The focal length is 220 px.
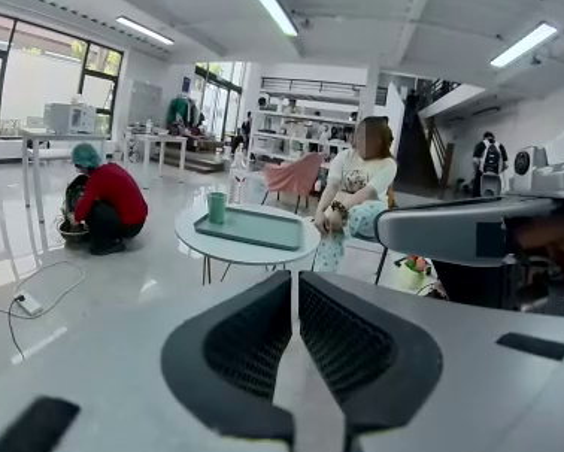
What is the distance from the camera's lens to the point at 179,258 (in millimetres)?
1745

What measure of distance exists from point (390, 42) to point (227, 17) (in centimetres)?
278.4

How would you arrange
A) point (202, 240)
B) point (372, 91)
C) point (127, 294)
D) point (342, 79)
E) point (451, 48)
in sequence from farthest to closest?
point (342, 79), point (372, 91), point (451, 48), point (127, 294), point (202, 240)

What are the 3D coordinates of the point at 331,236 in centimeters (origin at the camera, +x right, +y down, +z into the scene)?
(29.0, 6.7, 132.5)

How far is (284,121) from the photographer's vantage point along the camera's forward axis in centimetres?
382.4

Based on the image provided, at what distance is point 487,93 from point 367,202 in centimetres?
504.7

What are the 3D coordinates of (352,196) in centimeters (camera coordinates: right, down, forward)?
(42.1, -16.7, 129.9)

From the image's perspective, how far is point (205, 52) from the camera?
3.984 meters

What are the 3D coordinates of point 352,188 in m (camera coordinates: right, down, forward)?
(0.452, -0.226, 1.385)

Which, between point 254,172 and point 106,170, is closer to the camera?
point 106,170

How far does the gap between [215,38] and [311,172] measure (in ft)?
11.755

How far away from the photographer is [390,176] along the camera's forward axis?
1289 millimetres

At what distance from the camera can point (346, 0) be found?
5.958 feet

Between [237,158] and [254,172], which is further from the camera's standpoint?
[254,172]

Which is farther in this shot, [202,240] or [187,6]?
[187,6]

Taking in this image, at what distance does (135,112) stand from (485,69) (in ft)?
23.867

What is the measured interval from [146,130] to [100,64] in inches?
114.18

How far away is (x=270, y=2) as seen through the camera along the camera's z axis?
1.689 m

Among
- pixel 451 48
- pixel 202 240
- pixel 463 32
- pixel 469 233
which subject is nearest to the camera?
pixel 469 233

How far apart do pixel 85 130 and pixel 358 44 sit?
13.724 ft

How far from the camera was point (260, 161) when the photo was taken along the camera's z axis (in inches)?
168.81

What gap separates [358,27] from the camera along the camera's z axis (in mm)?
2392

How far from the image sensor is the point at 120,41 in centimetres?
317.3
